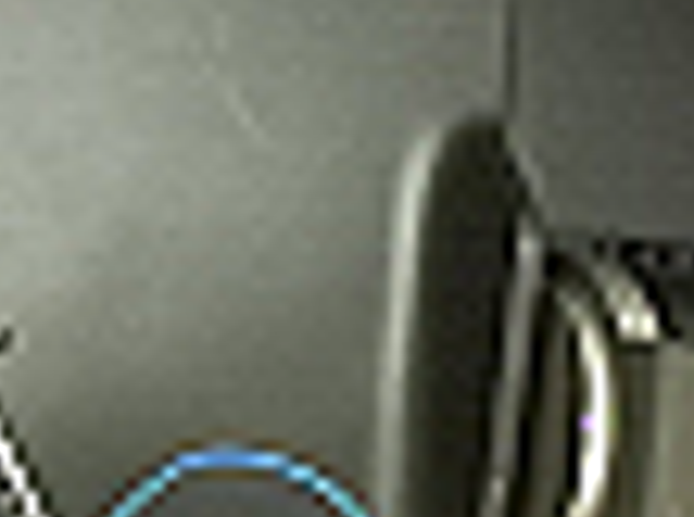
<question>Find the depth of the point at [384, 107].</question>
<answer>45.7 centimeters</answer>
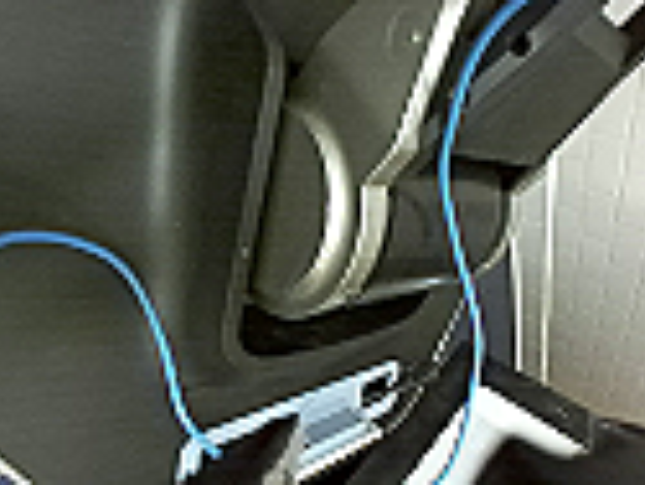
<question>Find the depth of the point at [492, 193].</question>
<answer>28.7 centimeters</answer>
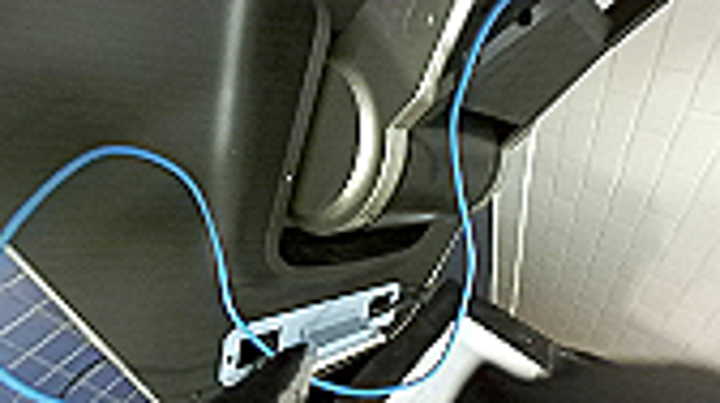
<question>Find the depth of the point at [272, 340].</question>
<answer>33.9 centimeters</answer>
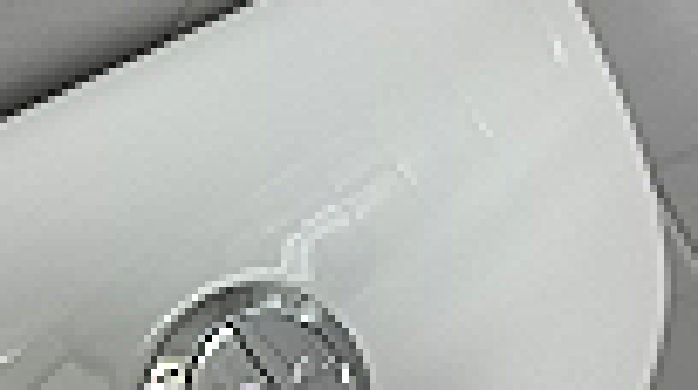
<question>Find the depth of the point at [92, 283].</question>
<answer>14.2 centimeters</answer>
